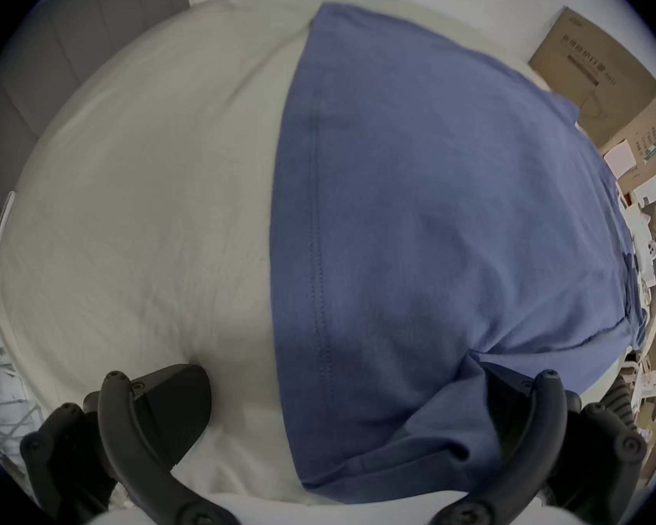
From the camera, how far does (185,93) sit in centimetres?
10.6

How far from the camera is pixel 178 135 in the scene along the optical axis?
10.3 centimetres

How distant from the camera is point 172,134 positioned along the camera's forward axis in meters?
0.10

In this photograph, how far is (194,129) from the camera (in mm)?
103

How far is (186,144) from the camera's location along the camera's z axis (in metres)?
0.10

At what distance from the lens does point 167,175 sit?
9.9 cm

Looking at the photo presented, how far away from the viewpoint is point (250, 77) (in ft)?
0.36

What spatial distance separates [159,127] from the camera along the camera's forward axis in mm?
103
